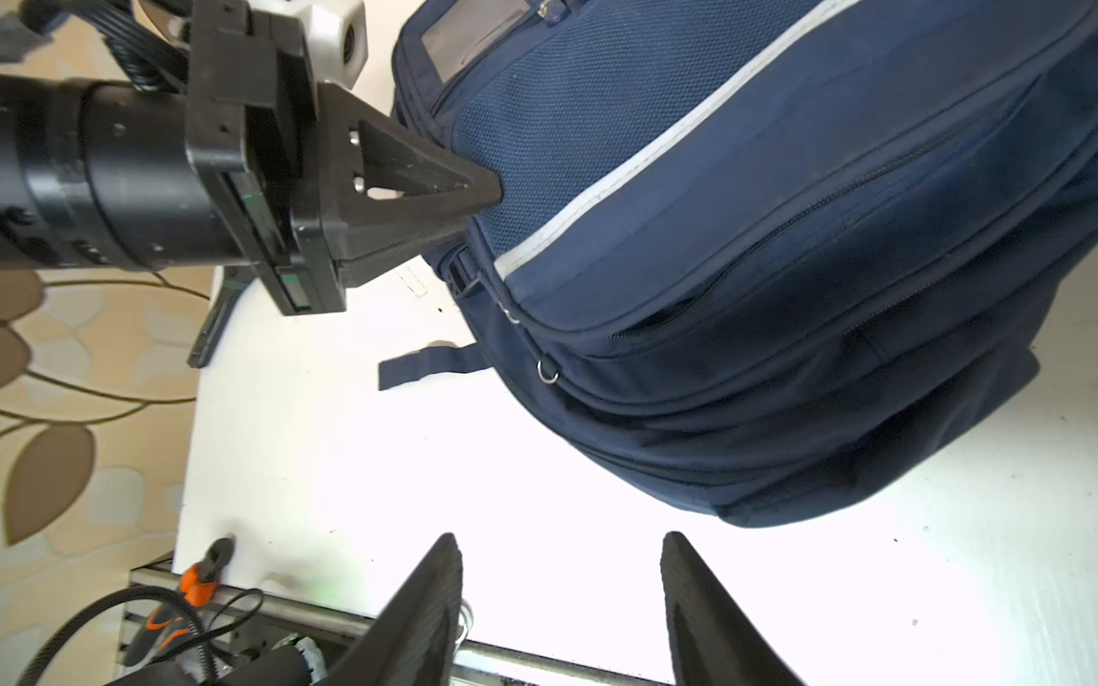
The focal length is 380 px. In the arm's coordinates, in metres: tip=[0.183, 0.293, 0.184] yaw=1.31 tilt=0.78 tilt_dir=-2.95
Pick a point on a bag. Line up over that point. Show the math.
Bag: at (760, 270)
Where the gripper would land: (647, 484)
Gap right in the picture ≈ 0.060 m
Gap up in the picture ≈ 0.086 m
Picture right, in the arm's axes = (cos(yaw), sin(yaw)) = (cos(1.31), sin(1.31)) = (0.258, 0.966)
Picture up, in the arm's axes = (-sin(yaw), cos(yaw)) = (-0.966, 0.258)
Move = gap right × picture right + gap up × picture up = 0.060 × (0.258, 0.966) + 0.086 × (-0.966, 0.258) = (-0.068, 0.080) m
Goal = tip + move = (0.183, 0.293) + (-0.068, 0.080) = (0.115, 0.373) m
Length of the move = √((-0.068)² + 0.080²) = 0.105 m
Already lined up (within 0.02 m)? 0.105 ≥ 0.02, so no
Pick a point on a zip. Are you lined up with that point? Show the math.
Zip: at (631, 334)
Where the gripper would land: (647, 484)
Gap right in the picture ≈ 0.004 m
Gap up in the picture ≈ 0.066 m
Picture right, in the arm's axes = (cos(yaw), sin(yaw)) = (cos(1.31), sin(1.31)) = (0.258, 0.966)
Picture up, in the arm's axes = (-sin(yaw), cos(yaw)) = (-0.966, 0.258)
Move = gap right × picture right + gap up × picture up = 0.004 × (0.258, 0.966) + 0.066 × (-0.966, 0.258) = (-0.063, 0.021) m
Goal = tip + move = (0.183, 0.293) + (-0.063, 0.021) = (0.120, 0.314) m
Length of the move = √((-0.063)² + 0.021²) = 0.066 m
Lined up (within 0.02 m)? 0.066 ≥ 0.02, so no
